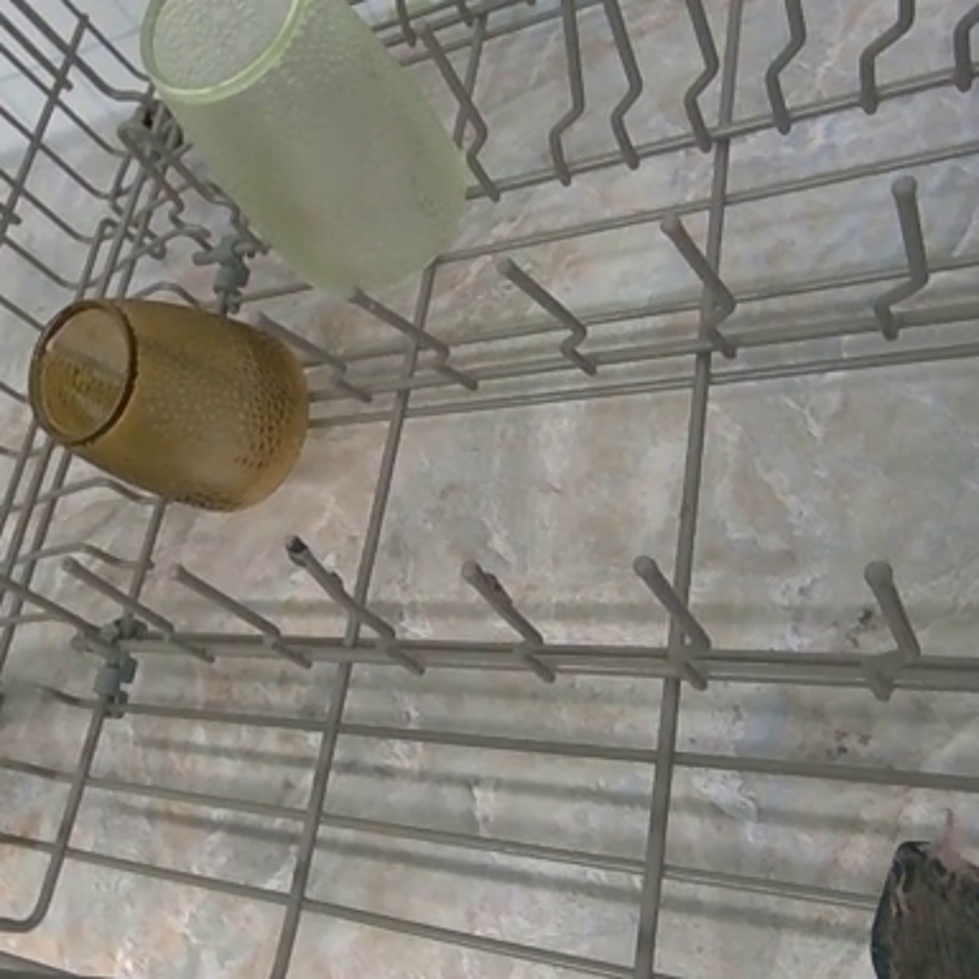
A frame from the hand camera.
**If this photo were placed immediately to the right of another photo, would the pale cup seen at x=309, y=105 be closer to the join than to this photo's outer edge?**
Yes.

**Nudging the amber cup seen at x=166, y=401 so it sits further from the image's vertical centre line means moving it which way, right or left?**
Left.

